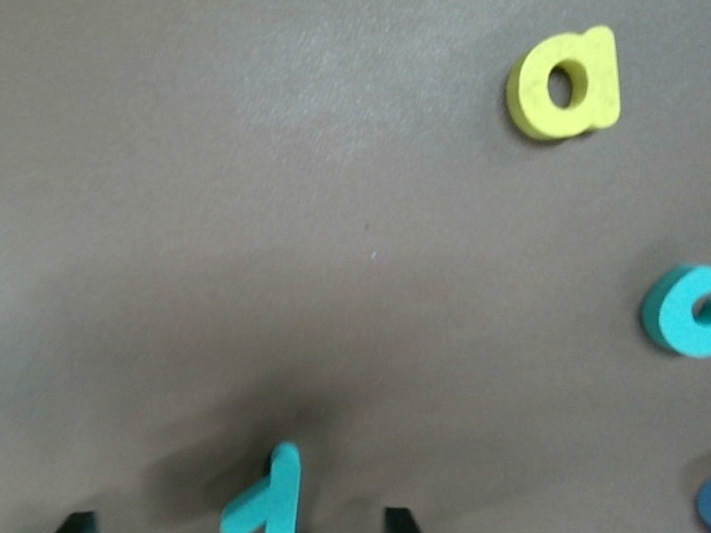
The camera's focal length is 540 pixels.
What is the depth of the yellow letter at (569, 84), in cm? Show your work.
Real span ≈ 2.7 cm
Edges: (507, 98), (618, 74)
Apparent span = √((618 - 507)² + (98 - 74)²) = 114 px
Distance from the camera = focal length · real span / apparent span = 540 · 2.7 / 114 = 12.8 cm
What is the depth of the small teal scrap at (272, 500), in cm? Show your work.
Real span ≈ 1.8 cm
Edges: (239, 495), (298, 505)
Apparent span = √((298 - 239)² + (505 - 495)²) = 60 px
Distance from the camera = focal length · real span / apparent span = 540 · 1.8 / 60 = 16.2 cm
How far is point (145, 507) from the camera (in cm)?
16.6
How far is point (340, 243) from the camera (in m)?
0.149
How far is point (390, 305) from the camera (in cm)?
15.2
